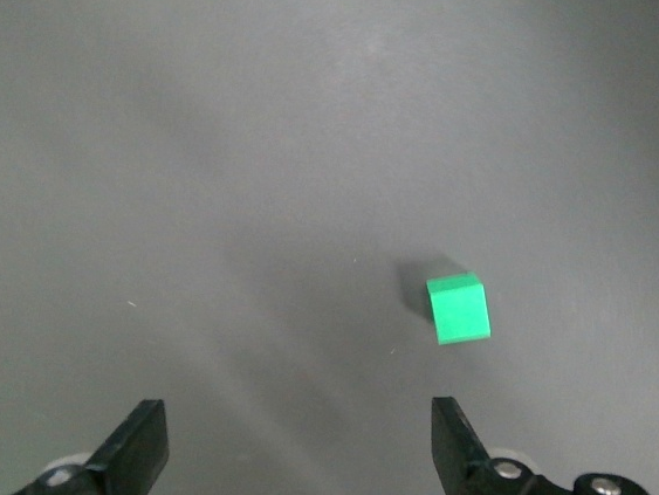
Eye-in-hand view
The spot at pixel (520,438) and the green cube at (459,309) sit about 129 millimetres from each other.
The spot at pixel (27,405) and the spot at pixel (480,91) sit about 439 millimetres from each other.
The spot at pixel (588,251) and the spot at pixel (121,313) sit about 351 millimetres from each other.
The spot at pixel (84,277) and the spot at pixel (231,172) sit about 147 millimetres from each other.
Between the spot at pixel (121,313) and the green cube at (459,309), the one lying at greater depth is the spot at pixel (121,313).
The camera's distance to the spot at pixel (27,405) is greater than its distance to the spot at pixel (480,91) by 82 millimetres.
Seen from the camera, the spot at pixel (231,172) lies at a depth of 328 millimetres.
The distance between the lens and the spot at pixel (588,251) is 313 millimetres.
